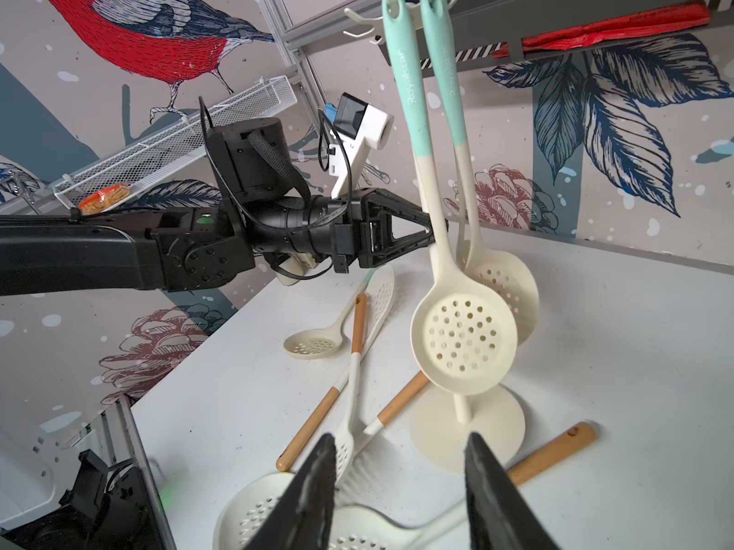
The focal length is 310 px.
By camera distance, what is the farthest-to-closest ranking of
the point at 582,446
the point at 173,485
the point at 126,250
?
1. the point at 173,485
2. the point at 582,446
3. the point at 126,250

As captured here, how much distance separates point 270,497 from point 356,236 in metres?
0.360

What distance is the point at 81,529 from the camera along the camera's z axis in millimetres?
409

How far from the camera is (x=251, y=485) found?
454mm

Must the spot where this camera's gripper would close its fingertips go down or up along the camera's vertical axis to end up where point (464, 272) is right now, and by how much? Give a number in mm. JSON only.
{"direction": "up", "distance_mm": 53}

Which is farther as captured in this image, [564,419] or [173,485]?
[173,485]

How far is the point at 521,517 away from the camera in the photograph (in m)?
0.064

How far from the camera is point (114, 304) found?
682 mm

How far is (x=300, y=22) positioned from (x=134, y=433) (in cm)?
85.9

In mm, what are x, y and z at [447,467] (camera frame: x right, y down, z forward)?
(101, 221, 374)

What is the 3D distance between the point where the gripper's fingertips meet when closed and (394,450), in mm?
364

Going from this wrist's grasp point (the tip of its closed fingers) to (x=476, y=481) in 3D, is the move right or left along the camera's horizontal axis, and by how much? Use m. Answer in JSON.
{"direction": "right", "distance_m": 0.020}

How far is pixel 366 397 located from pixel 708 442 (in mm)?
404

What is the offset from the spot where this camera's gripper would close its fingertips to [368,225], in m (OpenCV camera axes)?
(-0.007, -0.094, 0.198)

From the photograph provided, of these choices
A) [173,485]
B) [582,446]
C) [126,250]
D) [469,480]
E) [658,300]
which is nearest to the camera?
[469,480]

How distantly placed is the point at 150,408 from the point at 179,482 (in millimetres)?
210

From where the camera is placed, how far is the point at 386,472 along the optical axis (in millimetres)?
400

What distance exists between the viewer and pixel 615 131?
0.438 m

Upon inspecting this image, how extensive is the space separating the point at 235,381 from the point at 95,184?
0.393m

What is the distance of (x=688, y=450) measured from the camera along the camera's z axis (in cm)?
29.1

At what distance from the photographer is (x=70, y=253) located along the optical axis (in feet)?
0.905

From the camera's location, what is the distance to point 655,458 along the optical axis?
299mm

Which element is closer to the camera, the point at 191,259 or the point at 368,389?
the point at 191,259

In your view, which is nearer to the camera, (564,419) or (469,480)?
(469,480)

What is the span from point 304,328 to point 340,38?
0.584 metres

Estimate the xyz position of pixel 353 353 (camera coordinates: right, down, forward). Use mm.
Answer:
(-19, 122, 525)

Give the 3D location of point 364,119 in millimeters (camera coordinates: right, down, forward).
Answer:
(-1, -130, 278)
